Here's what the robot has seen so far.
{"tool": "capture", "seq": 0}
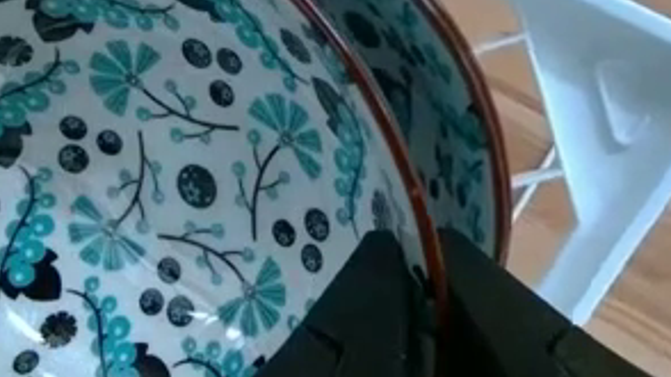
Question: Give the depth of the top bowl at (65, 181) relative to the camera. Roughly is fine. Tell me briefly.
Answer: The depth is 16 cm.

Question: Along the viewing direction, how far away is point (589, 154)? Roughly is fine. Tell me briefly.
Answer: Around 18 cm.

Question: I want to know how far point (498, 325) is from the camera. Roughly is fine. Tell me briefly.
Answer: Maybe 7 cm.

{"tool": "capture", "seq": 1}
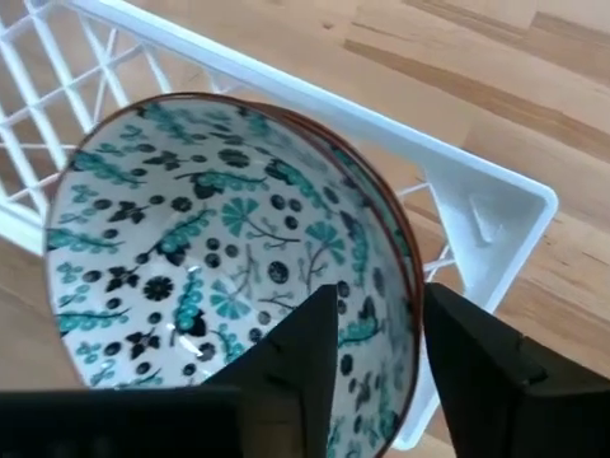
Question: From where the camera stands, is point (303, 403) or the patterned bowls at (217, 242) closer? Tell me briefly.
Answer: Point (303, 403) sits closer.

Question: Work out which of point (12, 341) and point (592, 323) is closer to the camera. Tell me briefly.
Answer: Point (592, 323) is nearer.

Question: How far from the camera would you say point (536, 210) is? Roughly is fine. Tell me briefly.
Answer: 15 cm from the camera.

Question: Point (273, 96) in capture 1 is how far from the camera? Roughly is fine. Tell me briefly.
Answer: It's 18 cm away.

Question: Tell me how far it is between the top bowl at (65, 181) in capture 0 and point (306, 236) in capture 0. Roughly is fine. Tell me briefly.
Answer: Around 6 cm.

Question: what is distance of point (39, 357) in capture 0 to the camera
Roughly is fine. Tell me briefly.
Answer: It's roughly 16 cm from the lens.

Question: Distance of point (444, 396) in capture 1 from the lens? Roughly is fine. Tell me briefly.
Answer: The camera is 9 cm from point (444, 396) in capture 1.

